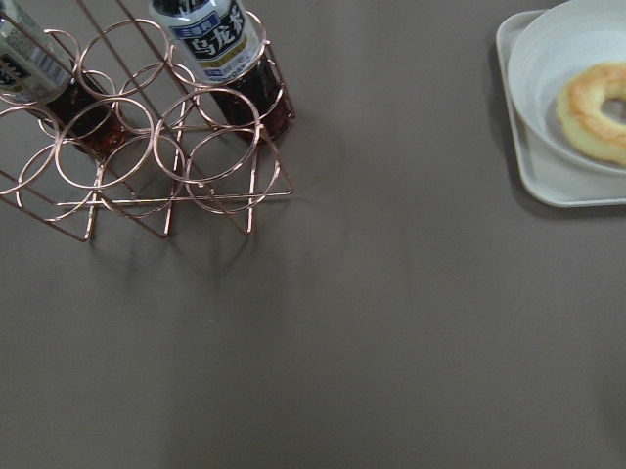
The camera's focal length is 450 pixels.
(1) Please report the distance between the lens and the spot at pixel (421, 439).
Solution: Approximately 35.3cm
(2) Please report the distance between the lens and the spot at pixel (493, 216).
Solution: Approximately 41.4cm
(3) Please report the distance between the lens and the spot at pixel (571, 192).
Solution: Approximately 40.5cm
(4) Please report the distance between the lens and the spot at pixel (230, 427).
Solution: Approximately 37.8cm
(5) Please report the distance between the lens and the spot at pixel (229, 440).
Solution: Approximately 37.4cm
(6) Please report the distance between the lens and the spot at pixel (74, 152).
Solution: Approximately 51.9cm
